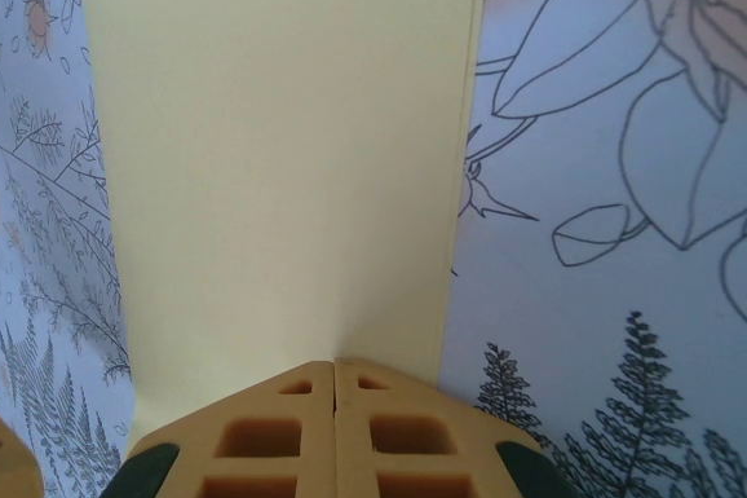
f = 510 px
Ignoring sideways offset, the yellow paper at (279, 35) is ahead of the fingertips along the approach axis by 2cm.
To face the yellow paper at (279, 35) head-on, the hand should translate 1cm to the left and 6cm up.
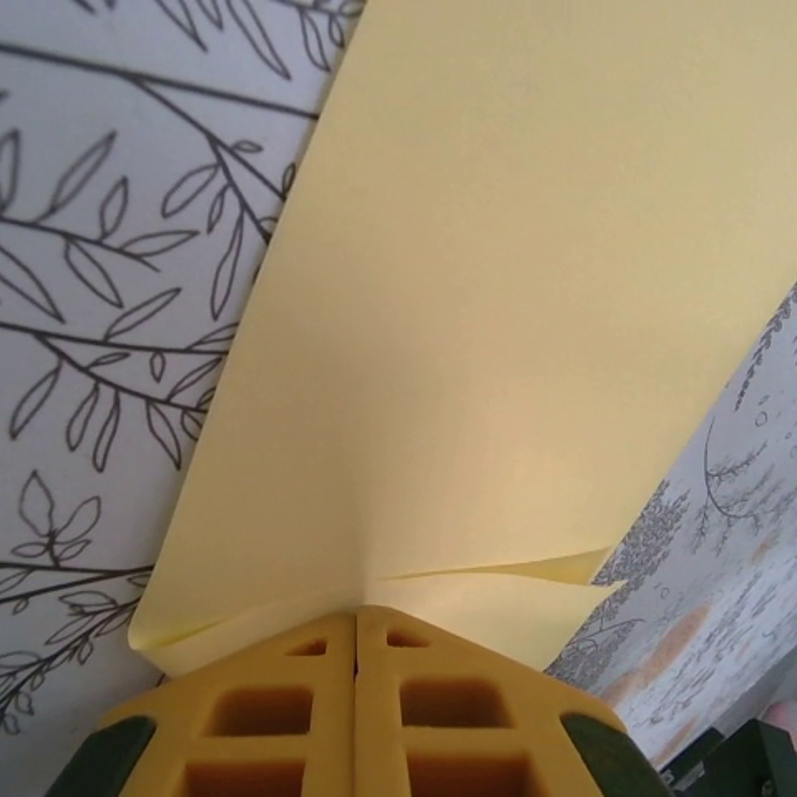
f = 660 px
To face the yellow paper at (560, 203) head-on, the hand should translate 2cm to the right and 6cm up.
